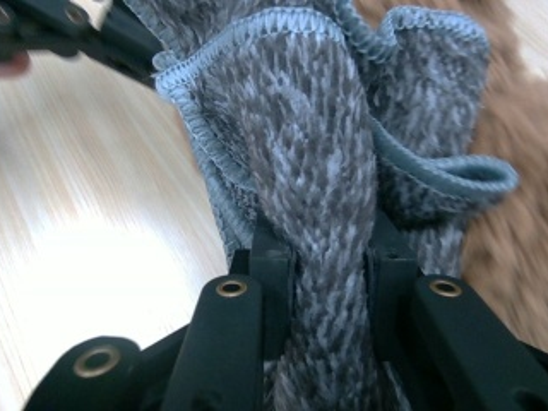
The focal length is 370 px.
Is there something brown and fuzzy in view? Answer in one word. Yes
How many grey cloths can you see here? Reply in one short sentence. There is one grey cloth.
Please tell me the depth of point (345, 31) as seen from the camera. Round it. 8 centimeters
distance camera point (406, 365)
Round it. 7 centimeters
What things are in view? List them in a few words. Grey cloth, brown furry item, black gripper parts, pale wood-look surface
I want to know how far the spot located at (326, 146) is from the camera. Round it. 8 centimeters
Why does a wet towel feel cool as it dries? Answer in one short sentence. Evaporating water carries heat away from the towel.
